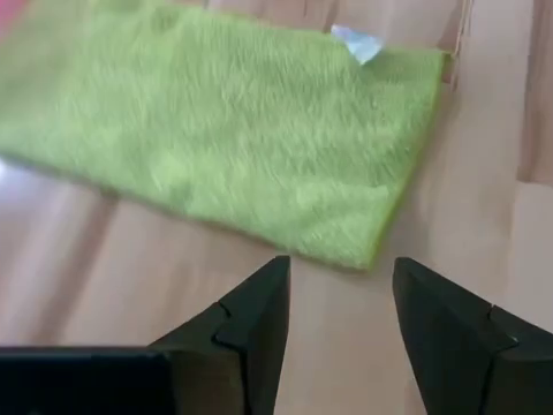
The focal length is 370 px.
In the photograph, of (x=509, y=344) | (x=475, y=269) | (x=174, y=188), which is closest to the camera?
(x=509, y=344)

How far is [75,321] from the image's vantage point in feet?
0.683

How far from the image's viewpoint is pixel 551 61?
8.21 inches

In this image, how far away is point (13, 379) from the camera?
37 millimetres

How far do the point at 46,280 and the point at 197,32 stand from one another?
0.180 m

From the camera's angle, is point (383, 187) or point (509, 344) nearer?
point (509, 344)

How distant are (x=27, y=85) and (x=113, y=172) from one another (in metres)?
0.099

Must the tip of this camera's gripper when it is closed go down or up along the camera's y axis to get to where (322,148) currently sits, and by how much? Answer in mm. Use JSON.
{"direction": "up", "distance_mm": 55}

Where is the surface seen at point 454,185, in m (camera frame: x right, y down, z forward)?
(0.098, -0.012, 0.195)

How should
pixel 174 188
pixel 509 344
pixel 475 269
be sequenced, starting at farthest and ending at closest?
1. pixel 174 188
2. pixel 475 269
3. pixel 509 344

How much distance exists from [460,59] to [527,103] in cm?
4.8

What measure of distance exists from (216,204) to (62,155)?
0.107 m

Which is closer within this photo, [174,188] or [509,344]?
[509,344]

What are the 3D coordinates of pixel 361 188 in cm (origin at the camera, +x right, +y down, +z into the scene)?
(4.7, -1.1, 20.4)

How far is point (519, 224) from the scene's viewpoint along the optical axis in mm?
183

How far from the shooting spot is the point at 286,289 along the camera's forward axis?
0.090 metres

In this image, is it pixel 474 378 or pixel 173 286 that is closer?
pixel 474 378

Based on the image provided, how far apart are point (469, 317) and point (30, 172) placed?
26.2 centimetres

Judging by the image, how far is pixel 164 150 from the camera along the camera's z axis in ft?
0.767

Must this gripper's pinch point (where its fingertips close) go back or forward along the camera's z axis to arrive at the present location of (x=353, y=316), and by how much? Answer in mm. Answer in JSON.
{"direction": "forward", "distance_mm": 76}

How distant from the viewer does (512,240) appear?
0.181 m

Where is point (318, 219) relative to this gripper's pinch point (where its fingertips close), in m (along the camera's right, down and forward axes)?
(0.002, -0.014, 0.095)

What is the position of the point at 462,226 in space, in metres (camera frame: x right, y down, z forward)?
(0.098, 0.010, 0.188)

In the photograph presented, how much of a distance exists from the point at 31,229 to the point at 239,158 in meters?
0.128

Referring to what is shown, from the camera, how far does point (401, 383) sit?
16.9 cm

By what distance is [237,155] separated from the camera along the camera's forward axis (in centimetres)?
22.4

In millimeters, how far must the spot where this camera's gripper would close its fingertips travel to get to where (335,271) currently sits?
86
